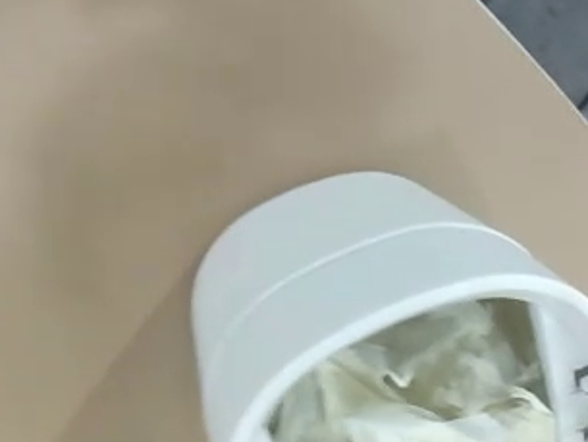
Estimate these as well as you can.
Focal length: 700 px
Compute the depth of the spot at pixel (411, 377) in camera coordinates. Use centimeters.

24.1 cm.

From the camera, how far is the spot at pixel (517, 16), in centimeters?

The spot at pixel (517, 16) sits about 122.0 cm away.

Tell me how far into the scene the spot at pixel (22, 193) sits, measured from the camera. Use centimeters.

Around 28.0 cm.

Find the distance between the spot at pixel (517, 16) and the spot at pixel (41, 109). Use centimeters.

112.6 cm

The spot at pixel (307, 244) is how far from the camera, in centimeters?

The camera is 23.6 cm from the spot at pixel (307, 244).

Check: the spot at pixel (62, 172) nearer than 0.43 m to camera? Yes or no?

Yes.

